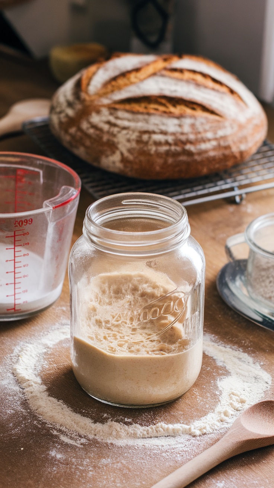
Q: Grasp planning: width of the glass jar seen at 136,301?
A: 9.7 cm
Q: Out of the glass jar seen at 136,301 and the scored crust seen at 158,116, which has the greater longest dimension?
A: the scored crust
Q: Is the scored crust seen at 158,116 nearer the camera than the glass jar seen at 136,301, or is it the reverse?
A: the glass jar
